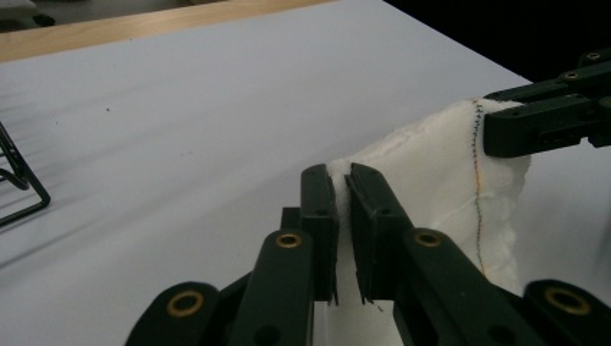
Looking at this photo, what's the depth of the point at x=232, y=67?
I'd estimate 32.3 centimetres.
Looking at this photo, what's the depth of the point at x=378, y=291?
I'd estimate 7.7 centimetres.
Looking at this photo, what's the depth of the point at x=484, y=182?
I'd estimate 14.8 centimetres.
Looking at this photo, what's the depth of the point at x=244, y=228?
I'd estimate 20.3 centimetres.
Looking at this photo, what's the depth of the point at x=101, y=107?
I'd estimate 25.2 centimetres.
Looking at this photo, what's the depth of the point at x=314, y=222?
I'd estimate 7.8 centimetres.
